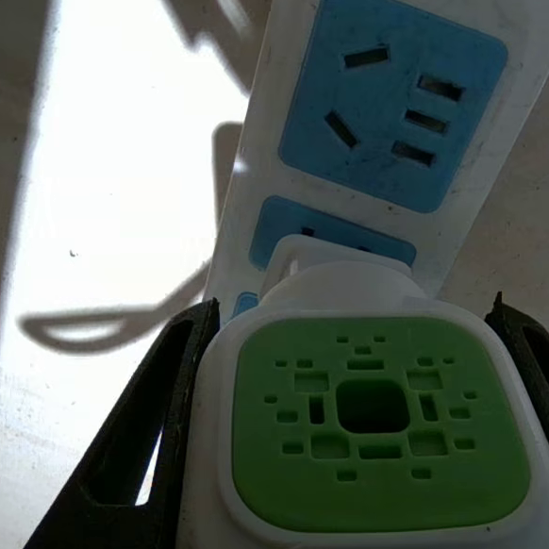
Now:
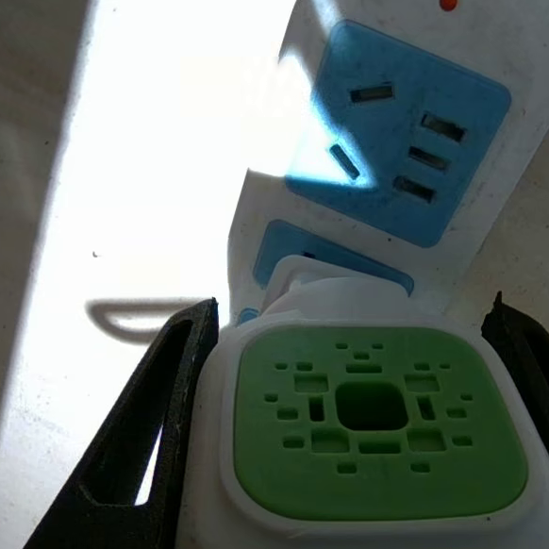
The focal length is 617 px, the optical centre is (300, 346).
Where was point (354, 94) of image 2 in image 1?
[348, 59]
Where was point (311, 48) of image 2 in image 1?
[301, 15]
